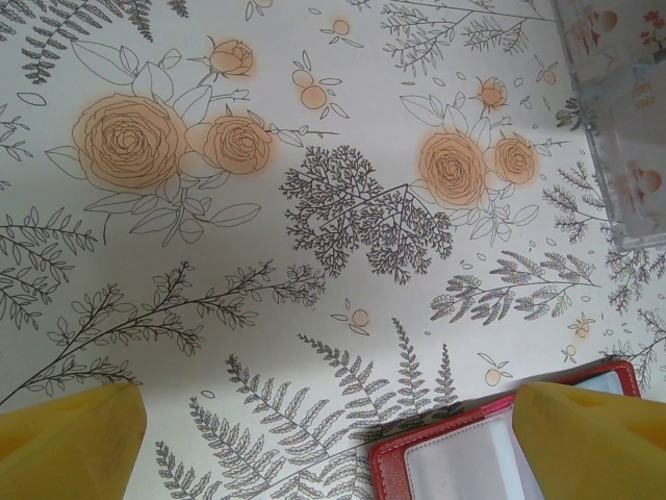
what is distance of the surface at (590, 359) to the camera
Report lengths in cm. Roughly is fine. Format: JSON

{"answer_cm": 21}

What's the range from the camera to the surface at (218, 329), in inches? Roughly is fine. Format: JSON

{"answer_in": 6}

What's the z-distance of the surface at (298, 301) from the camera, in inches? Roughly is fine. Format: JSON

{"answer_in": 7}

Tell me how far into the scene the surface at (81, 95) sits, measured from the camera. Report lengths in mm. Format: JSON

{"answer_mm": 154}

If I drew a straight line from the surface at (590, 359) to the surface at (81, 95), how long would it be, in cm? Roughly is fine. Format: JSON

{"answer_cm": 27}

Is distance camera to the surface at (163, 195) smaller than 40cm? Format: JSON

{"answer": true}

